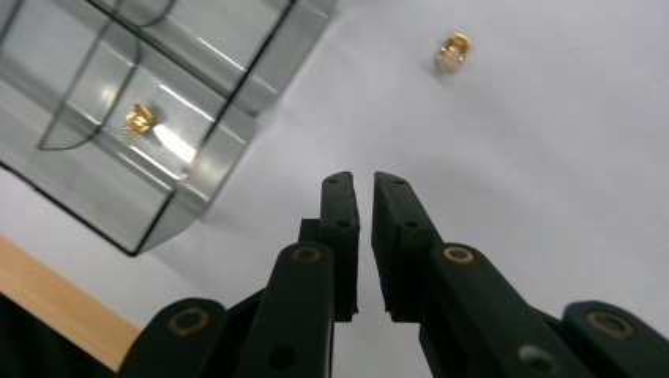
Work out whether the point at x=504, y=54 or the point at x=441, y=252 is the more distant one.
The point at x=504, y=54

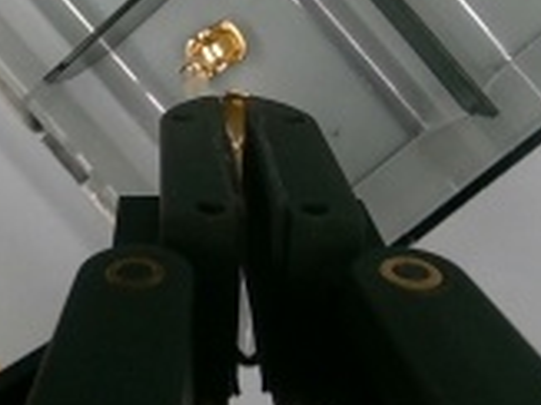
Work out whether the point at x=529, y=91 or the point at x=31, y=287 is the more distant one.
The point at x=31, y=287

